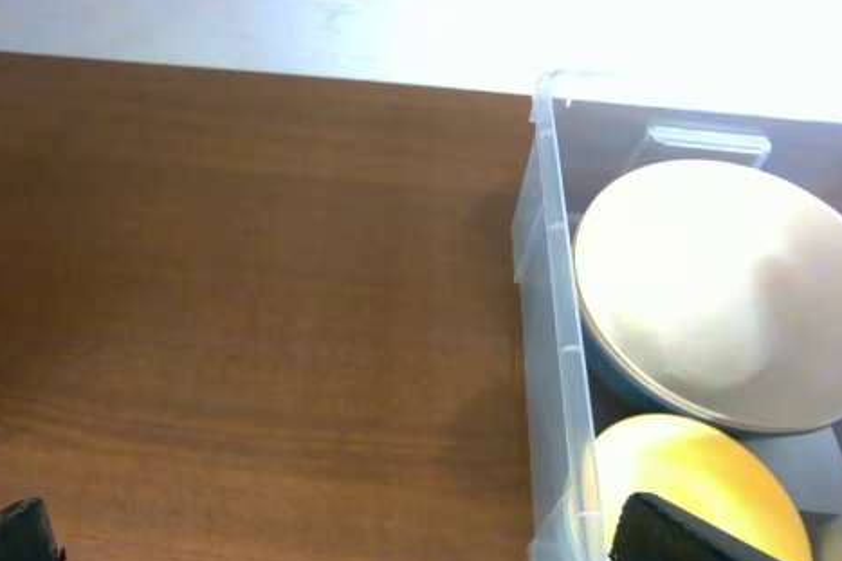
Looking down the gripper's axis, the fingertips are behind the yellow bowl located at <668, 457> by 7.9 in.
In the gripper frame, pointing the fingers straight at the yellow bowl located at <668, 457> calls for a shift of 7.5 in right and 5.9 in down.
